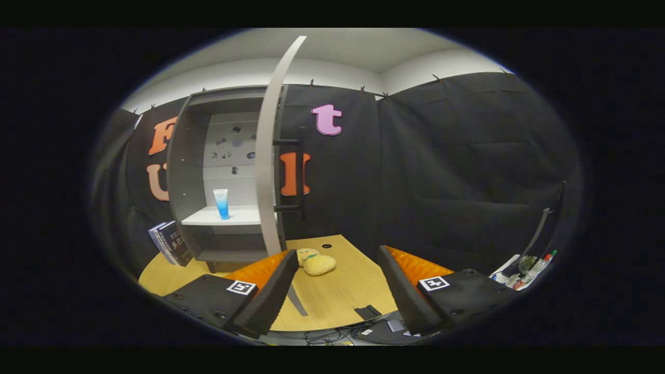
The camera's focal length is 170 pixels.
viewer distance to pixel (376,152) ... 45 inches
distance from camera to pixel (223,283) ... 3 inches
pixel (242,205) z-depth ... 28 inches
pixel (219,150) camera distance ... 26 inches
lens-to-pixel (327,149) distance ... 40 inches
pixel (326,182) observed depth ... 41 inches
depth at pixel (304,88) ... 36 inches
